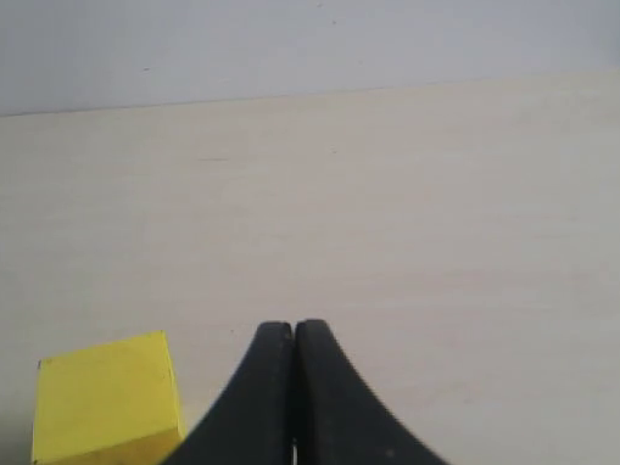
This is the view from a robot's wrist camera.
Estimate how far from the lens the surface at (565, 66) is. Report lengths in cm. About 67cm from the camera.
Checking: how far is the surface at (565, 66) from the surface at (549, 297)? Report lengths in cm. Roughly 39cm.
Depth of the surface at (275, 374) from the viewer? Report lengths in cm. Estimated at 9cm.
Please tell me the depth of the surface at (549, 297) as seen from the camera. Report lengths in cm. 38cm.
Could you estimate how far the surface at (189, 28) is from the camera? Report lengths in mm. It's roughly 602mm from the lens.
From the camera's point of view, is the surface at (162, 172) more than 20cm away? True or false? true
